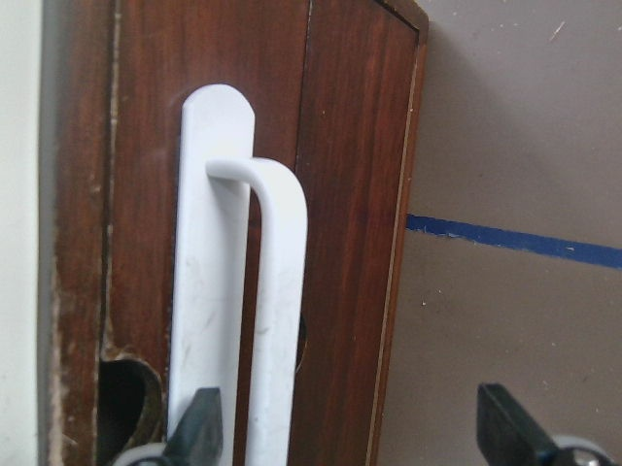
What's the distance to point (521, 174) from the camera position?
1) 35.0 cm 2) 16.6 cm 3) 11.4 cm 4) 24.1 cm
4

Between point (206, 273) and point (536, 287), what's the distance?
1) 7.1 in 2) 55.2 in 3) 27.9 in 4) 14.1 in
1

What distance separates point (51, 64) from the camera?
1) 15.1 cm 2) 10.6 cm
2

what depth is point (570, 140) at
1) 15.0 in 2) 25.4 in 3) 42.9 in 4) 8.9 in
4

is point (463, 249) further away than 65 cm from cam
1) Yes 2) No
2

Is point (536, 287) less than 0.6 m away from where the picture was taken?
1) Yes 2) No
1

